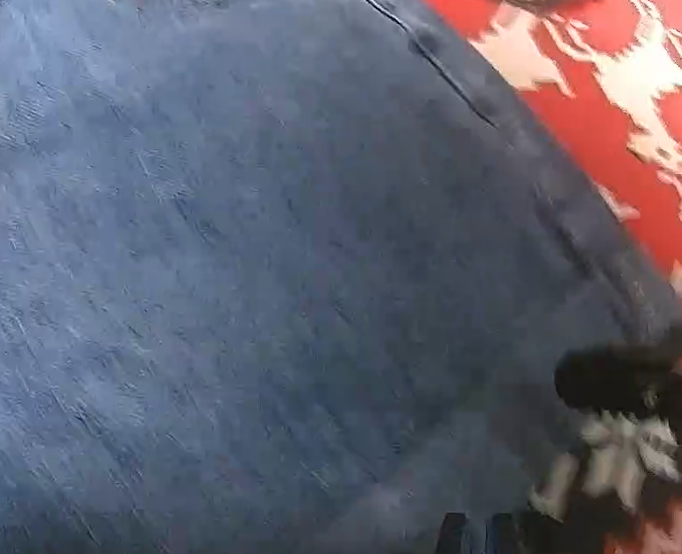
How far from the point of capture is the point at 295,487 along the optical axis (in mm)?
173

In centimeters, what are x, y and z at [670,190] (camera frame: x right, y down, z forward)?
(16.4, -4.8, 30.5)

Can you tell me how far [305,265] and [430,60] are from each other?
11.7 cm

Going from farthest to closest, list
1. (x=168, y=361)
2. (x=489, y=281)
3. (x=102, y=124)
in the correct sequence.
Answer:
1. (x=489, y=281)
2. (x=102, y=124)
3. (x=168, y=361)

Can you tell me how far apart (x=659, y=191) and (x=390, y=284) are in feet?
0.567

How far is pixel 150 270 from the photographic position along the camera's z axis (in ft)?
0.603

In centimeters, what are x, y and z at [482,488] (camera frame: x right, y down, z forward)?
(4.3, 6.5, 19.3)

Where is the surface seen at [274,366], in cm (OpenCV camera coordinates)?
(-1.9, 2.5, 18.6)

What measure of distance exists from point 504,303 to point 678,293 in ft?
0.327

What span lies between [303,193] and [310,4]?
9.3cm

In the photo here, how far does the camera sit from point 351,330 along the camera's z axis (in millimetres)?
199

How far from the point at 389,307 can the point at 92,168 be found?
103 mm

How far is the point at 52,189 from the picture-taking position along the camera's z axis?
0.601 ft

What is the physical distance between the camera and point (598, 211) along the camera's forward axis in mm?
266

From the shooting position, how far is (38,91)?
19.4 centimetres

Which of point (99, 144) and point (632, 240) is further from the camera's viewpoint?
point (632, 240)

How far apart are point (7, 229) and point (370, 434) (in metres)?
0.122

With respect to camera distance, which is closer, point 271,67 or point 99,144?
point 99,144

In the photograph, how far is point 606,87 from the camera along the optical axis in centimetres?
32.1

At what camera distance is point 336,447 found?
0.182m

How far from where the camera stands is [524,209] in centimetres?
24.8

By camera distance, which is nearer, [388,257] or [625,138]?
[388,257]

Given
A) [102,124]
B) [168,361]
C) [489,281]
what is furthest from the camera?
[489,281]
